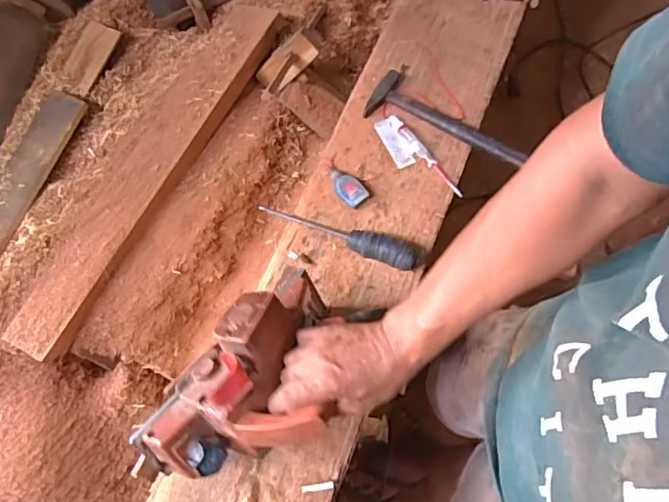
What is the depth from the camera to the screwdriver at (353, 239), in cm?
75.2
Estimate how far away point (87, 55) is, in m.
1.071
